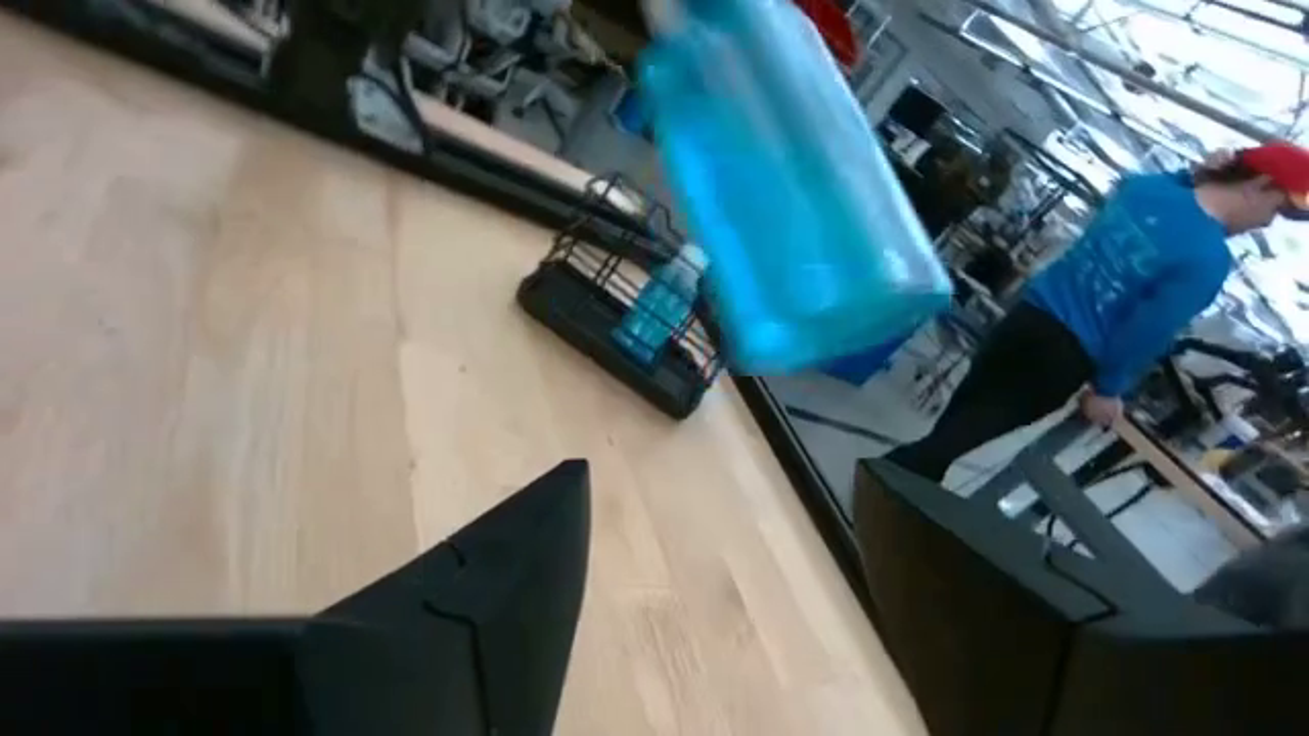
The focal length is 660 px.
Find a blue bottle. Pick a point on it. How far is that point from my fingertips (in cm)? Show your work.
Where the fingertips would meet: at (721, 482), depth ≈ 10.9 cm
Blue bottle: at (665, 299), depth ≈ 46.5 cm
Ahead = object depth − fingertip depth = 46.5 − 10.9 = 35.6 cm
Right of the fingertips ≈ -0.5 cm
Down from the fingertips ≈ -6.9 cm
Distance = √(ahead² + right² + down²) = √(35.6² + (-0.5)² + (-6.9)²) = 36.3 cm
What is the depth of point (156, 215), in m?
0.34
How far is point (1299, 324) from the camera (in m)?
3.70
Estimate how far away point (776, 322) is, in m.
0.12
